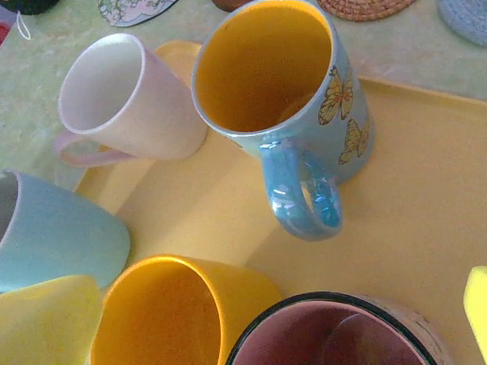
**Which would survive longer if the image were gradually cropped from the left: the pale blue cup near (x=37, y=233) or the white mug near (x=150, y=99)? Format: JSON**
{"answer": "the white mug"}

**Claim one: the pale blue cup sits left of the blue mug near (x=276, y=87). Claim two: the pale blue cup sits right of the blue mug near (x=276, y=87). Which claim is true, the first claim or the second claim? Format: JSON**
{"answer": "the first claim"}

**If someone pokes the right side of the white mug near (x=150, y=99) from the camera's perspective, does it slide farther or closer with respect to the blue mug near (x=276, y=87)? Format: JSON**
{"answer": "farther"}

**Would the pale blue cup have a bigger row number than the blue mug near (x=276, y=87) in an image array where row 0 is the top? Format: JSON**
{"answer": "yes"}

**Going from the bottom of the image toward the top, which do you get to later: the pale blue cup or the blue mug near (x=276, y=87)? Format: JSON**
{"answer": "the blue mug"}

